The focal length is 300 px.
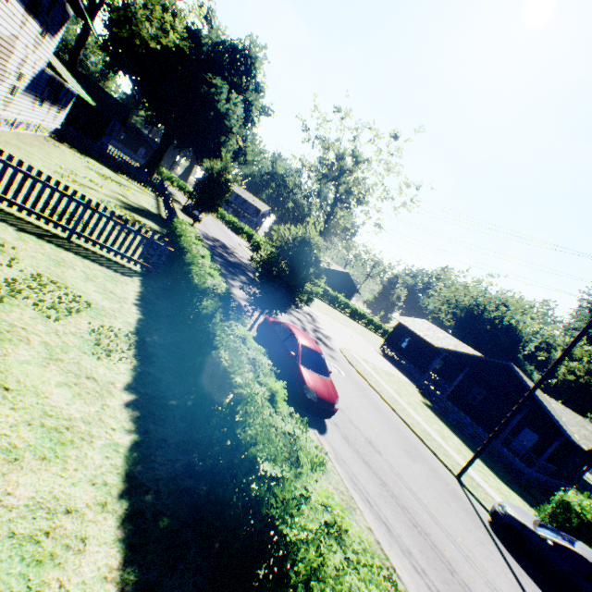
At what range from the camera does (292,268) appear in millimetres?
11578

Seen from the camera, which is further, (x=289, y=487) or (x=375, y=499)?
(x=375, y=499)

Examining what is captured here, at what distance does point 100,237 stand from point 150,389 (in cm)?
718

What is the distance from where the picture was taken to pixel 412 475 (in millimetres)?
10555

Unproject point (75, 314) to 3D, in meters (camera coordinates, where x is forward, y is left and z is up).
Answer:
(6.92, 5.16, -0.42)

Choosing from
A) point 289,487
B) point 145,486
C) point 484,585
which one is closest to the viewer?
point 289,487

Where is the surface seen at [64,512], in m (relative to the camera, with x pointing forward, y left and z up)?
(3.55, 2.78, -2.60)

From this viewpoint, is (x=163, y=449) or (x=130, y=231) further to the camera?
(x=130, y=231)

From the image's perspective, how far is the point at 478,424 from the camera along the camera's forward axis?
26109 mm

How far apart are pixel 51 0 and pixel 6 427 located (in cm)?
2134

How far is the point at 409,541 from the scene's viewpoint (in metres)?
7.18

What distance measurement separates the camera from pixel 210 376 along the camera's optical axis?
610 centimetres

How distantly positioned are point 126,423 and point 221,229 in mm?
46347

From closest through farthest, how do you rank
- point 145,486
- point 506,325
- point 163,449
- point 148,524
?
point 148,524 → point 145,486 → point 163,449 → point 506,325

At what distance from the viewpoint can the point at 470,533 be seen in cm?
948

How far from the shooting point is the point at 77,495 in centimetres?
379

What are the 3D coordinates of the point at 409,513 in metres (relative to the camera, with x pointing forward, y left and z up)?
(8.26, -3.16, -6.08)

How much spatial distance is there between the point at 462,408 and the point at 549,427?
6472mm

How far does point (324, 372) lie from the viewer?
35.1 feet

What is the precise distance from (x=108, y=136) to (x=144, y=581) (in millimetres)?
45931

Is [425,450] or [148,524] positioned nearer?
[148,524]

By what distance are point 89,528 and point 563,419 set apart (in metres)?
34.3

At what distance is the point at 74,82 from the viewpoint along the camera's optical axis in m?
23.2
